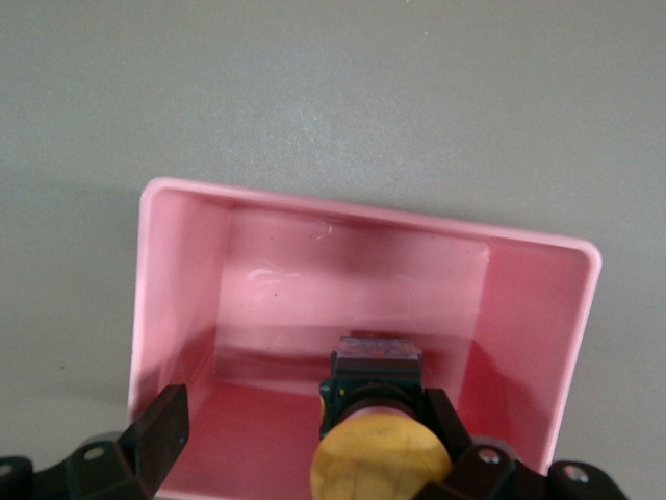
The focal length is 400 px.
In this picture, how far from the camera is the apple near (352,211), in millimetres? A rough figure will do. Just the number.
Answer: no apple visible
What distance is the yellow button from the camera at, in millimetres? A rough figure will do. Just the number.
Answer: 113
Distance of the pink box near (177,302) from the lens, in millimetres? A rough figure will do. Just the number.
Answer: 150
